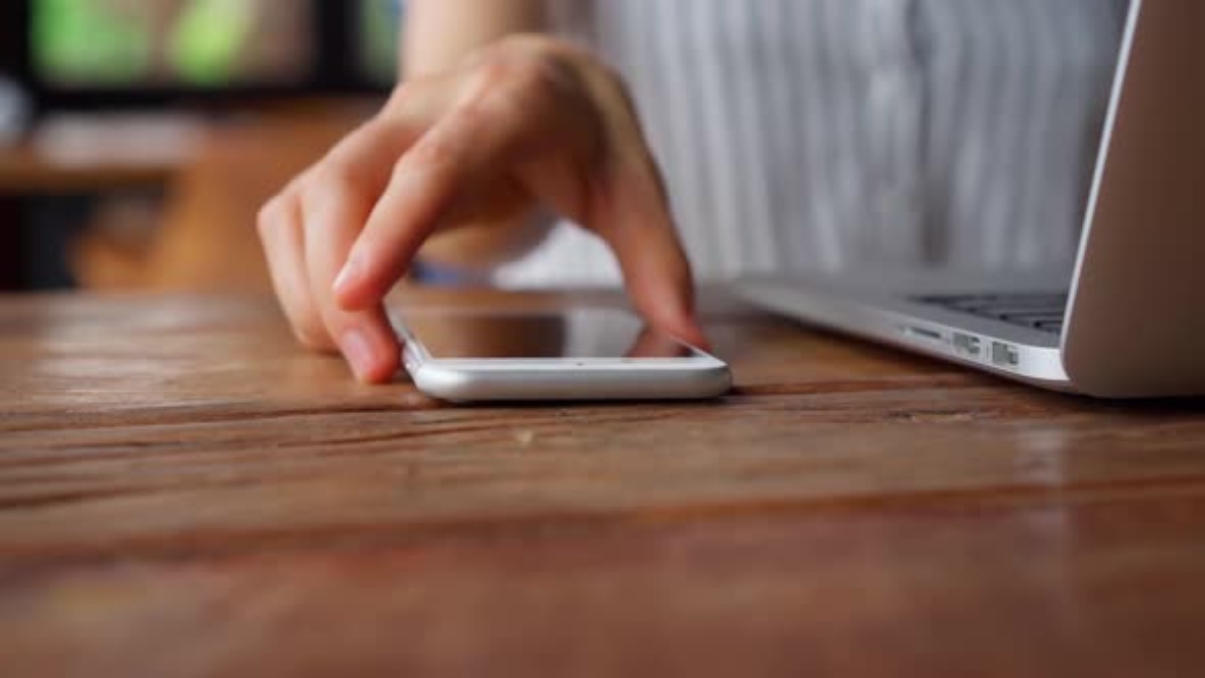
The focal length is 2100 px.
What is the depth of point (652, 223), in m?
0.55
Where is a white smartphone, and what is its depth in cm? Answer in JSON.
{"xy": [554, 356], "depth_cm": 45.9}
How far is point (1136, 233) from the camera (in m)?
0.41
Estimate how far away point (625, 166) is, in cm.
57.8
